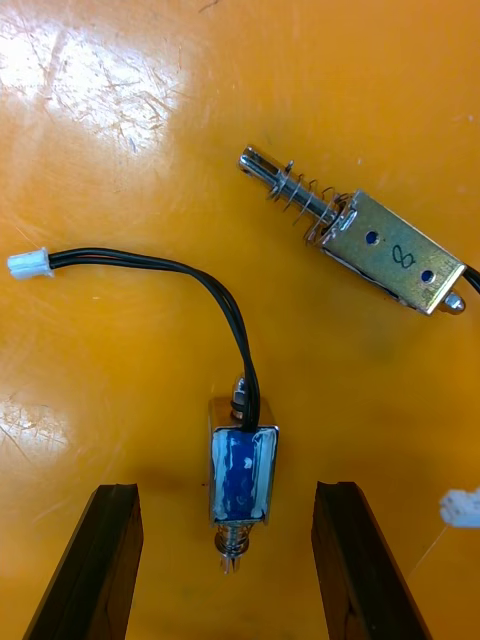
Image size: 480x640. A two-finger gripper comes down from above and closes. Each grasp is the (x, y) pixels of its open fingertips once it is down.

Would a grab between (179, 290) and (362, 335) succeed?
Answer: No

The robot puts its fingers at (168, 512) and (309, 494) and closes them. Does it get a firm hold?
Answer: Yes

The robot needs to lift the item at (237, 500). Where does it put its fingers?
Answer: [[168, 455], [307, 454]]

